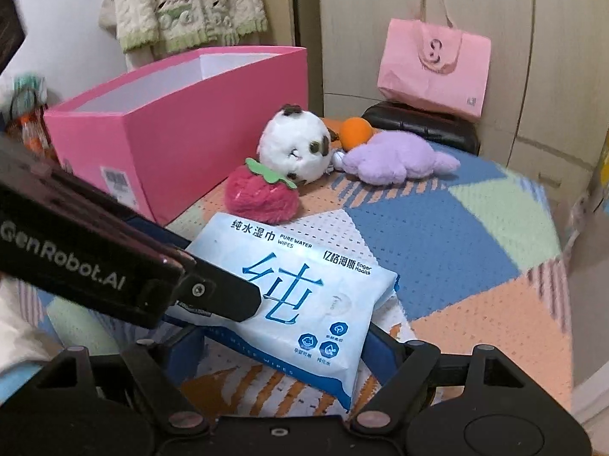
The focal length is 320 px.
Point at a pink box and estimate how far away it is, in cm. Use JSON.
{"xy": [164, 148], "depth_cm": 23.9}
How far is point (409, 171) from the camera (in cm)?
28.5
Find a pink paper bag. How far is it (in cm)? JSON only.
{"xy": [432, 67], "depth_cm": 70.4}
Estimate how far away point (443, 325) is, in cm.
18.0
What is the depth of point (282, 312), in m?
0.14
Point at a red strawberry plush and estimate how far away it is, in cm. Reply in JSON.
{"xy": [262, 195], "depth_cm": 24.1}
